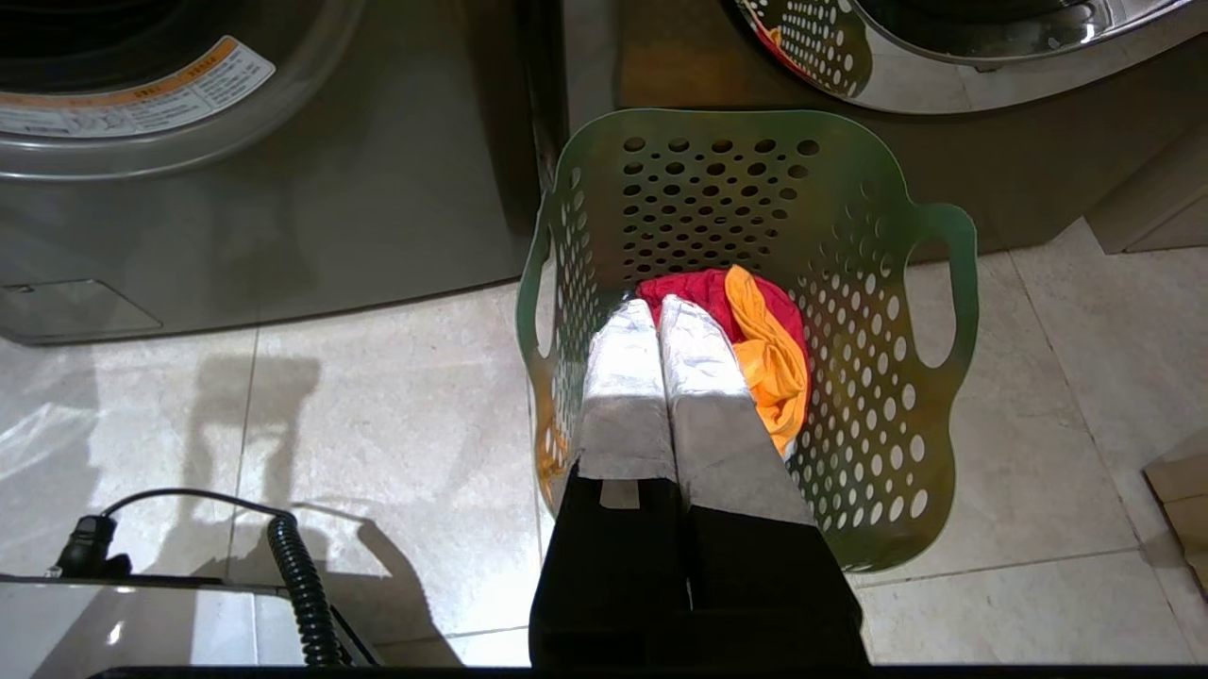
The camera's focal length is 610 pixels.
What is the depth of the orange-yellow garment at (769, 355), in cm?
64.1
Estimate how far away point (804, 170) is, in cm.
58.5
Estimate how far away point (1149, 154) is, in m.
0.671
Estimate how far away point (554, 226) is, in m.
0.517
